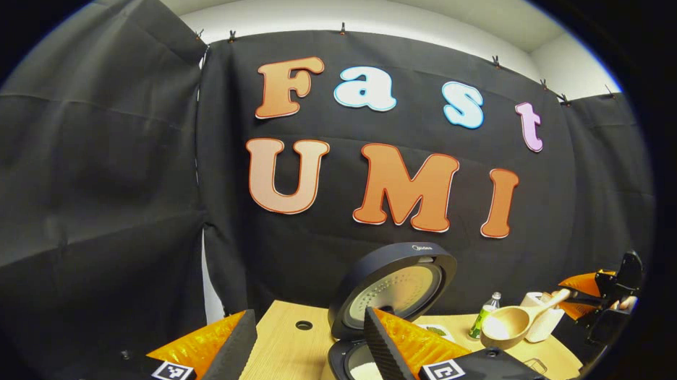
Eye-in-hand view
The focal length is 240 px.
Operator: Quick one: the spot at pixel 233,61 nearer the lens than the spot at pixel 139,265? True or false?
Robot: false
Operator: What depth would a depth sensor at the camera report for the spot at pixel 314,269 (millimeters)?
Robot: 861 mm
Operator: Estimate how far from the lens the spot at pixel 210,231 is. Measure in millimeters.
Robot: 889 mm
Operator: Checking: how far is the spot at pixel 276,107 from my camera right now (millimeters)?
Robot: 848 mm
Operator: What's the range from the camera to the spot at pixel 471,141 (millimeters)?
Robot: 790 mm
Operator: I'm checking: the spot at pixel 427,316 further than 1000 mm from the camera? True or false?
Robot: false
